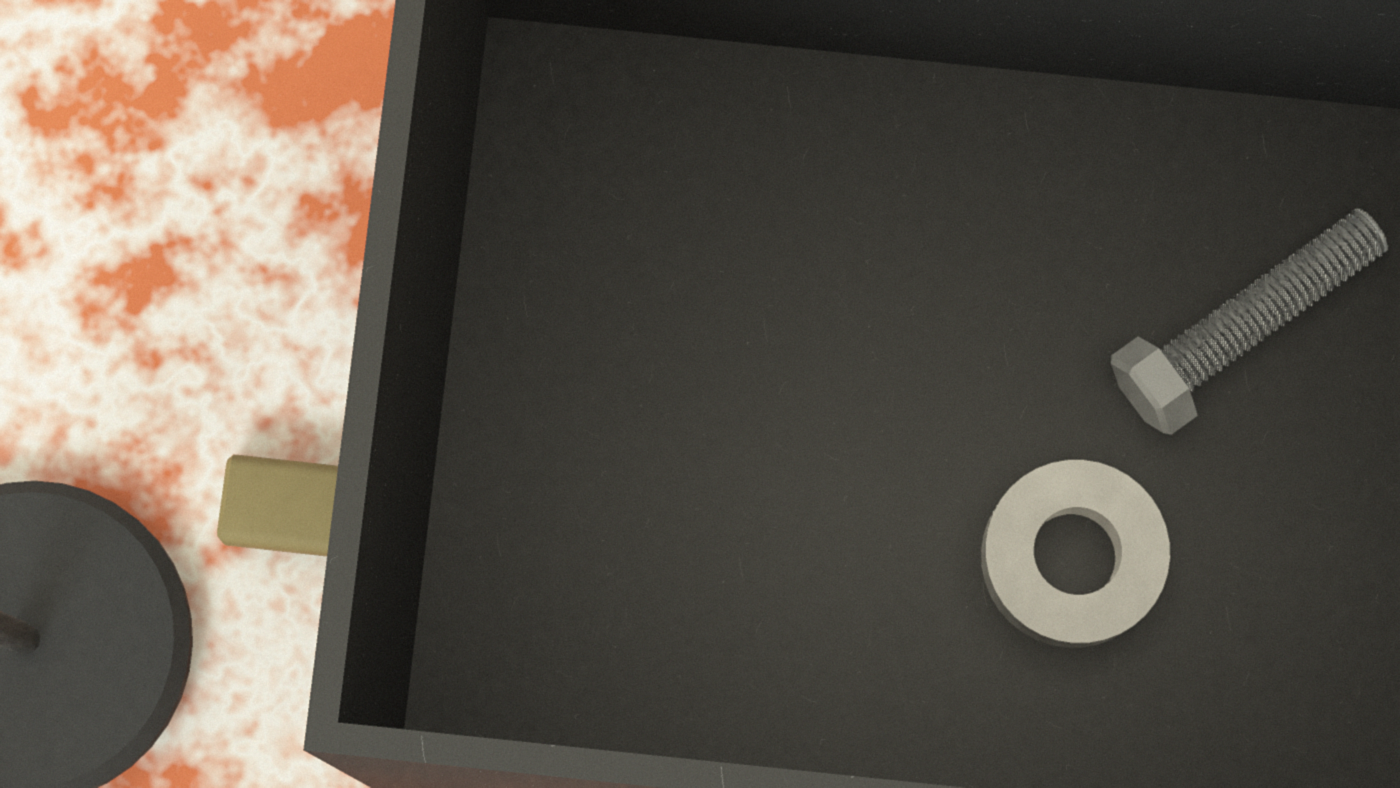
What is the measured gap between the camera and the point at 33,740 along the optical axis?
1.180 metres

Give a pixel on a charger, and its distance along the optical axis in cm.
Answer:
(277,505), 119.4 cm

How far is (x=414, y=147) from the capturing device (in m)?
1.030

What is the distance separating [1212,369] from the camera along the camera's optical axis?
120.0cm

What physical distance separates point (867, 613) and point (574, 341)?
5.80 inches

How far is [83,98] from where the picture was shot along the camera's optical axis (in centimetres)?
123.9

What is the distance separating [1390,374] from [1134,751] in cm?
17.0

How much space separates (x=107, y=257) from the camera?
1.229 meters

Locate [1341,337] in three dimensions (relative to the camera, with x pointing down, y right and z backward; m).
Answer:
(-0.021, 0.237, -1.222)

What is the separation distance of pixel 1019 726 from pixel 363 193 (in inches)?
12.31

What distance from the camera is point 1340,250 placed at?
3.944 ft

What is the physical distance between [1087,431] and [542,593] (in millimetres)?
209

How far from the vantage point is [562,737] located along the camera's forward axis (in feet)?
3.924

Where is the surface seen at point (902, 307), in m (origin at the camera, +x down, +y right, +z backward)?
(-0.032, 0.075, -1.224)

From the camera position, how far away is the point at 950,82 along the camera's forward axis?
1238mm
